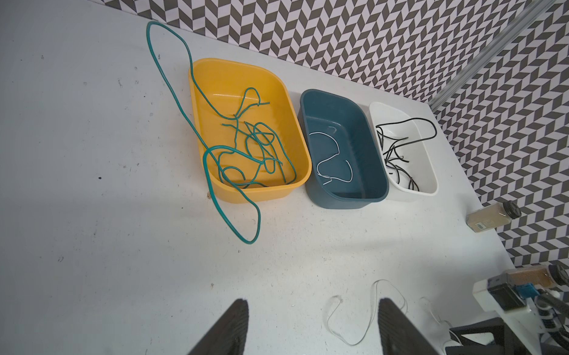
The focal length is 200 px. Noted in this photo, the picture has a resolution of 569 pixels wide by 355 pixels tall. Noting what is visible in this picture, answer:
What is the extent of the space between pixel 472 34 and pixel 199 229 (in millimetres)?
894

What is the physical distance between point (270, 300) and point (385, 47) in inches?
27.37

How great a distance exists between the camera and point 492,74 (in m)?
0.623

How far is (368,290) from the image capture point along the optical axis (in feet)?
1.100

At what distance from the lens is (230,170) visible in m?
0.370

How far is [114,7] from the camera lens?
484 millimetres

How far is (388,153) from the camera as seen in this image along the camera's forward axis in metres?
0.531

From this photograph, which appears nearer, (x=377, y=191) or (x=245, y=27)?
(x=377, y=191)

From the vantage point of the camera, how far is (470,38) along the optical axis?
0.597 metres

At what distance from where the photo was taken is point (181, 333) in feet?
0.786

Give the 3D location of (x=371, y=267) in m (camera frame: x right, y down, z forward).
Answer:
(0.166, 0.160, 0.359)

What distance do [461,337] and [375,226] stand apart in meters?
0.209

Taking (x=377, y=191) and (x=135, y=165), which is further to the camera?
(x=377, y=191)

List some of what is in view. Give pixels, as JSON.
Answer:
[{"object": "single white cable", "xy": [338, 153]}]

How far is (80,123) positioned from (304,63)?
51.2cm

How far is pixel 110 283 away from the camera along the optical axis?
9.73 inches

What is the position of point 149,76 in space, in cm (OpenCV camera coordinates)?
(-24.4, -17.1, 42.6)
